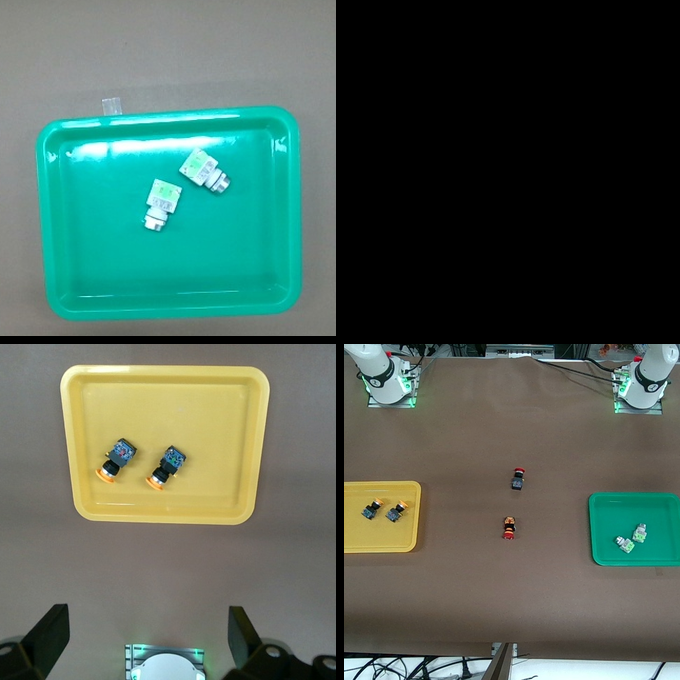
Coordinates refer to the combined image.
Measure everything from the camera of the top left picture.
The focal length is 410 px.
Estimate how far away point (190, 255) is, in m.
0.559
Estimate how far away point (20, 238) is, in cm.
57.2
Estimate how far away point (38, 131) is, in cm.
55.0
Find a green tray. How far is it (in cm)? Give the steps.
Pixel: (225, 266)
Edge pixels: (40, 217), (302, 210)
Apparent size = sqrt((302 - 40)^2 + (217 - 210)^2) = 262 px
Actual size: about 33.6 cm
Distance from the camera = focal length * actual size / apparent size = 410 * 33.6 / 262 = 52.6 cm
